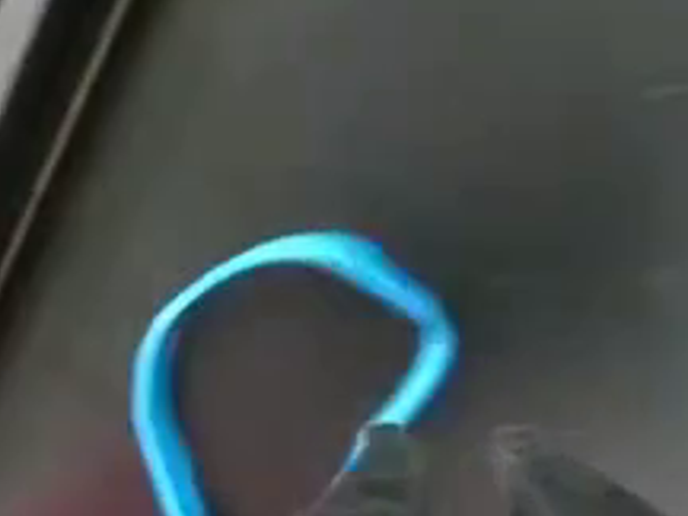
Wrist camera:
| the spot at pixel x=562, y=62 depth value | 14.3 cm |
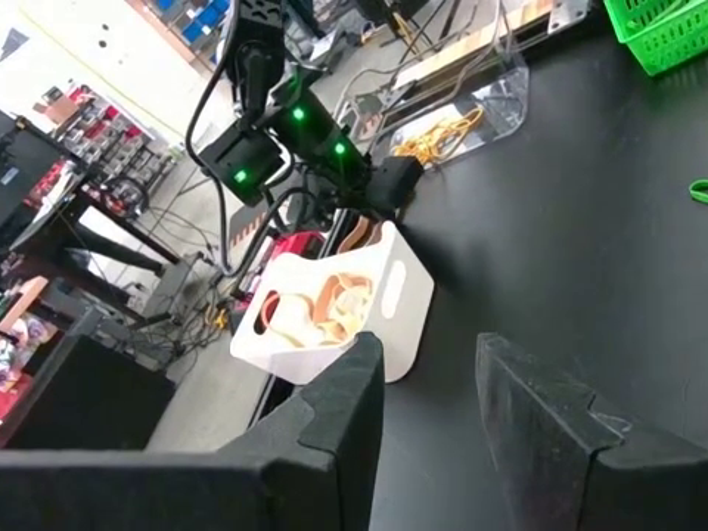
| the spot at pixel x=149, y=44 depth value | 545.7 cm |
